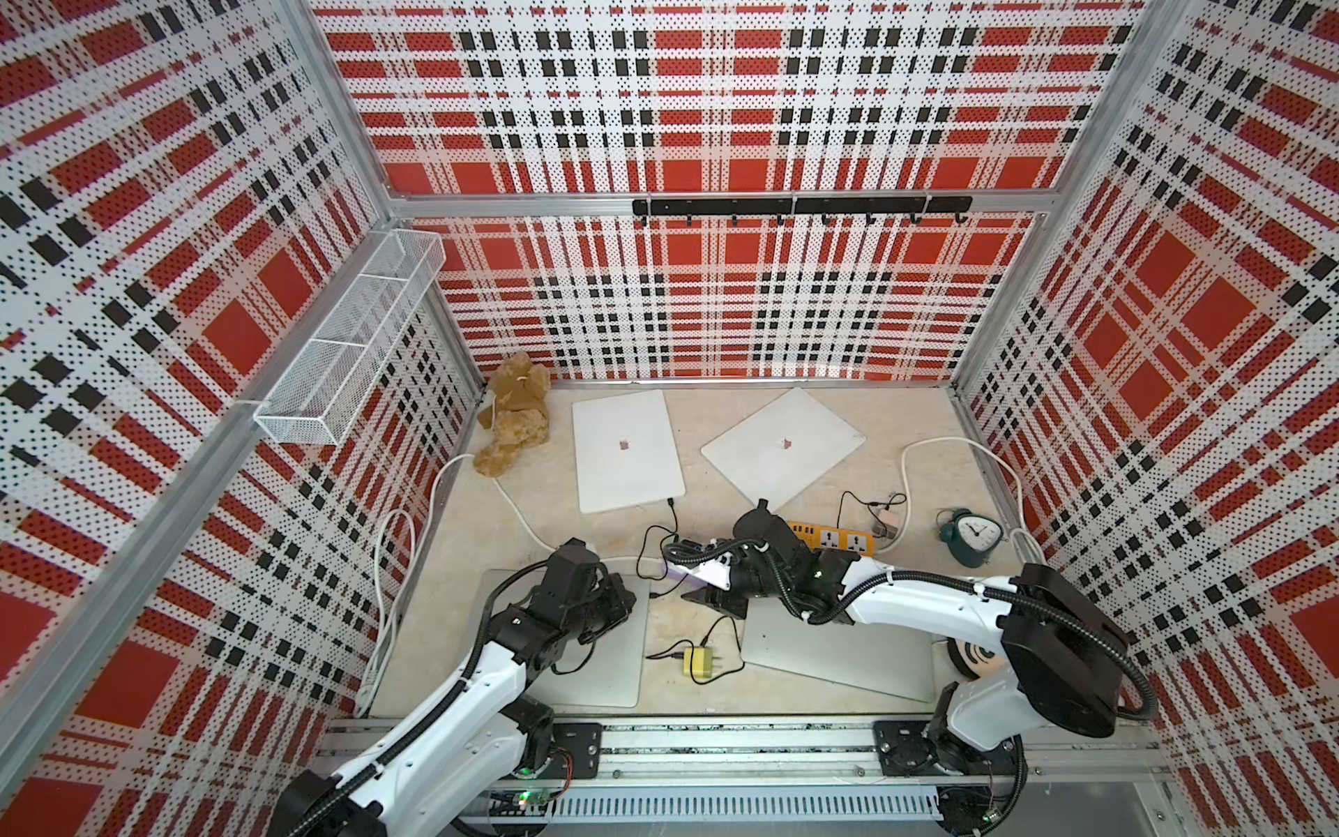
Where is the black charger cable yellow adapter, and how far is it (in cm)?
(698, 662), 80.9 cm
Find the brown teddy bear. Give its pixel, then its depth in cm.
(517, 416), 97.1 cm
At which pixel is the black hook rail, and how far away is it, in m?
(782, 207), 0.896 m
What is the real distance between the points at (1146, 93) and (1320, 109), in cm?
25.9
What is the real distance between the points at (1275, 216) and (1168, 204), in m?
0.155
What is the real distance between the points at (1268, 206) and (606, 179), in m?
0.898
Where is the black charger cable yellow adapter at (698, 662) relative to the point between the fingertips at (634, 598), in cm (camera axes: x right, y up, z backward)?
10.5, -9.1, 3.2
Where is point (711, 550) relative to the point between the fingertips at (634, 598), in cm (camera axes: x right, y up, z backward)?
12.5, 9.6, 7.6
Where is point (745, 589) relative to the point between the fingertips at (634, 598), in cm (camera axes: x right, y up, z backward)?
16.9, 5.7, 14.0
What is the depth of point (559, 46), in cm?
74.5
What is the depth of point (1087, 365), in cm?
87.5
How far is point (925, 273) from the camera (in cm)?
105.6
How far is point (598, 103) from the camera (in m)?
0.800
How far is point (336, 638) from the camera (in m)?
0.799
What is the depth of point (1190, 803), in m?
0.706
